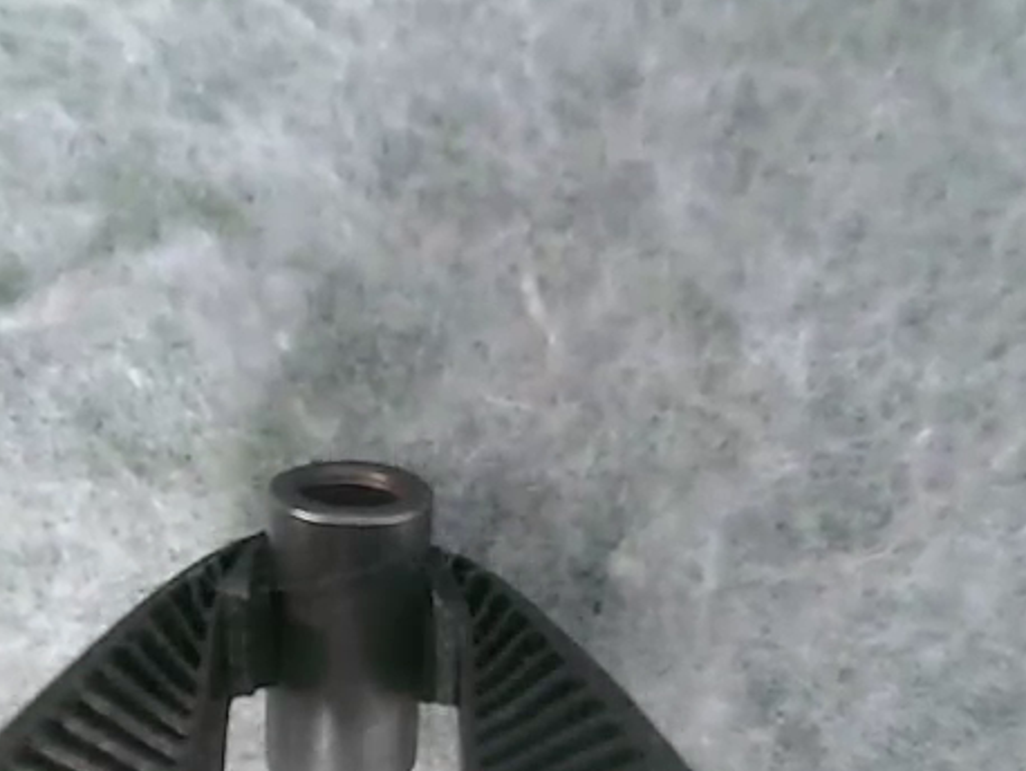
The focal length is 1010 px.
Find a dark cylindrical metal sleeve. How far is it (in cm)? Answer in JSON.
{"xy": [352, 523], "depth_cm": 10.6}
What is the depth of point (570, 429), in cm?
11.7
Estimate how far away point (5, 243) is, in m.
0.11
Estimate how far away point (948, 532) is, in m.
0.12
